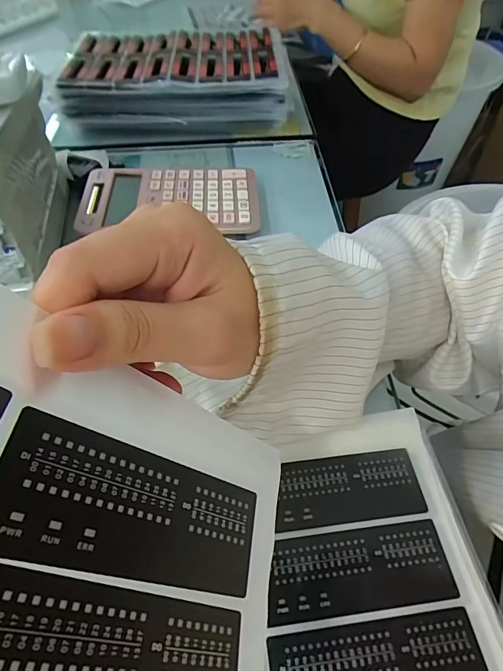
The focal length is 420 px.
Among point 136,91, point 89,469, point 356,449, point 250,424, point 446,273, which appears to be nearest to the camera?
point 89,469

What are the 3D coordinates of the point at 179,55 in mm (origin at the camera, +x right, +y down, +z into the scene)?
(-93, -362, 539)

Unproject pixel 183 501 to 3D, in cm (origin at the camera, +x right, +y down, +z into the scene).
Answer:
(-2.3, 5.7, 14.2)

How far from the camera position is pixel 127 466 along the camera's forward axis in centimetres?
13.1

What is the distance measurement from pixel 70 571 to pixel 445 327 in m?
0.268

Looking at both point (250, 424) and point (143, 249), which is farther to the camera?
point (250, 424)

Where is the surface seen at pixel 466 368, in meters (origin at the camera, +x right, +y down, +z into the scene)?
(0.157, 0.024, 0.304)

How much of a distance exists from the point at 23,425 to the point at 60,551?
3.5 cm

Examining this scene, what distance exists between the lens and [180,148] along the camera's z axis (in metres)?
0.524

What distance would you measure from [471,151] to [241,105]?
4.118ft

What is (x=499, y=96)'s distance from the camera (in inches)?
52.73

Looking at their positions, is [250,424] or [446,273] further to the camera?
[446,273]

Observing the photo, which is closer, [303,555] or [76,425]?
[76,425]

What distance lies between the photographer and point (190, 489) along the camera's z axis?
0.146 metres

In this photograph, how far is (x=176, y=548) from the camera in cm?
13.4

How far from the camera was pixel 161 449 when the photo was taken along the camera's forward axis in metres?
0.141

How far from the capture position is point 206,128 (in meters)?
0.521

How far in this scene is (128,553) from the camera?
0.122 metres

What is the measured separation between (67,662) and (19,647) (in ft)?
0.042

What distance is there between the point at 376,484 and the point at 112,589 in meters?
0.158

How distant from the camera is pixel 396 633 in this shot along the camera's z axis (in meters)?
0.190

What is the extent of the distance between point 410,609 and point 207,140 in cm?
52.0

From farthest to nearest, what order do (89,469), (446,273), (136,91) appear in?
(136,91) > (446,273) > (89,469)
